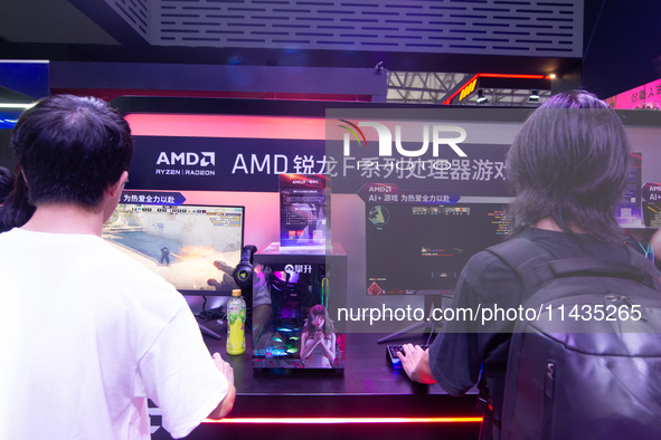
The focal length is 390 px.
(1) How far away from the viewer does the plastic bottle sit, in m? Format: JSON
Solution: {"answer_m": 1.26}
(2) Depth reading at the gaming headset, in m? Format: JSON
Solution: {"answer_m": 1.36}
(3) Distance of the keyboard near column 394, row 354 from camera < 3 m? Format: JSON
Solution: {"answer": true}
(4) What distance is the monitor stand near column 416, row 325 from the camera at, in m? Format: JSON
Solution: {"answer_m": 1.45}
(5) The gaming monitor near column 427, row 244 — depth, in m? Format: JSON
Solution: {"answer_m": 1.37}
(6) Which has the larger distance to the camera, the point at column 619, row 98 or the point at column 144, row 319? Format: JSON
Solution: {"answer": "point at column 619, row 98"}
